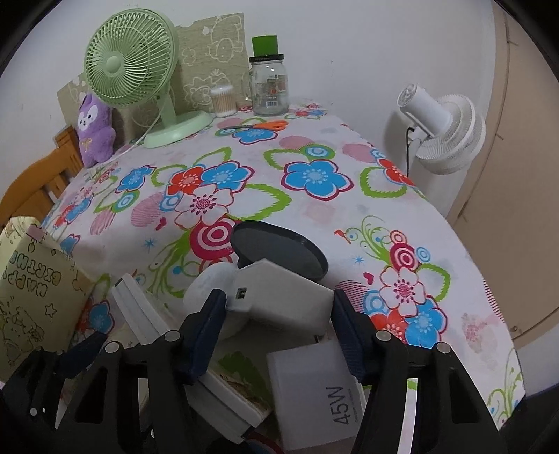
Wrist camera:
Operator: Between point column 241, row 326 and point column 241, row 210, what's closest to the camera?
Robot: Point column 241, row 326
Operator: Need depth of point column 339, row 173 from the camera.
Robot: Roughly 9.7 in
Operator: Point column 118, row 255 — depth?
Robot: Roughly 7.4 in
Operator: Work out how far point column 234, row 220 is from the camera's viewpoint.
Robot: Roughly 8.0 in
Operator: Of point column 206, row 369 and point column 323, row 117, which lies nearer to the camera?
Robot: Point column 206, row 369
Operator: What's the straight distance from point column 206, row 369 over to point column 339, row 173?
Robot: Roughly 9.5 in
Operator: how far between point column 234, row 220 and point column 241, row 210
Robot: Roughly 0.6 in
